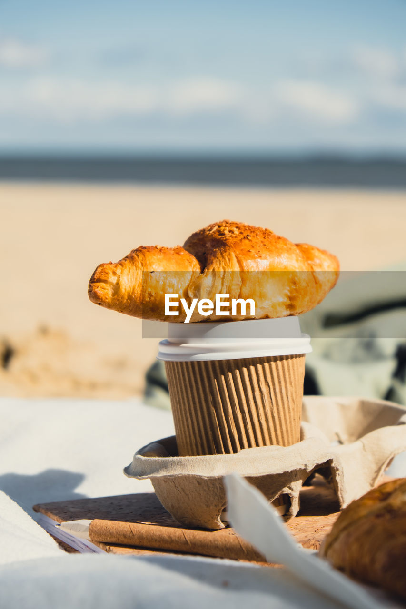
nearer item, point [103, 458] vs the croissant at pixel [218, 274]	croissant at pixel [218, 274]
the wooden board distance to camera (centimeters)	55.1
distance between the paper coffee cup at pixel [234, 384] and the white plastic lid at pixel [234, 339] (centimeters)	2.7
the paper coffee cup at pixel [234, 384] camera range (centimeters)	57.3
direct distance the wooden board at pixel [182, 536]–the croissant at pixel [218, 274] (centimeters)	15.3
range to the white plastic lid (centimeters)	57.0
